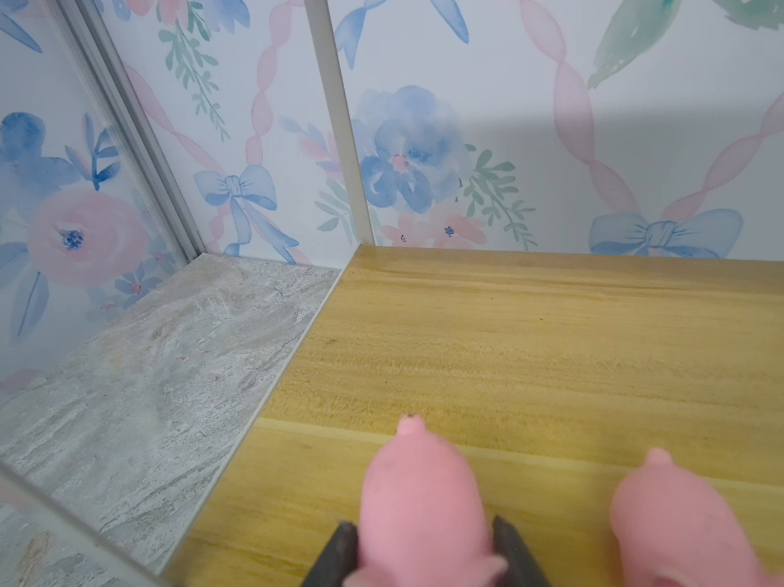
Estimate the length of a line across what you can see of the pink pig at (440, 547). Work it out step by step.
Real span ≈ 3.2 cm
Opposite edges: (358, 531), (504, 560)
Span in pixels = √((504 − 358)² + (560 − 531)²) = 149 px
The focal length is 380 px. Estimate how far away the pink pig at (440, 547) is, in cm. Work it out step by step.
Distance = focal length × real span ÷ span in pixels = 380 × 3.2 ÷ 149 = 8.2 cm
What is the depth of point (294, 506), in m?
0.133
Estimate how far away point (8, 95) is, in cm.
42.9
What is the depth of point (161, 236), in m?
0.621
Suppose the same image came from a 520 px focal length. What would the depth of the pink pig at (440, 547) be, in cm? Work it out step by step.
Distance = focal length × real span ÷ span in pixels = 520 × 3.2 ÷ 149 = 11.2 cm
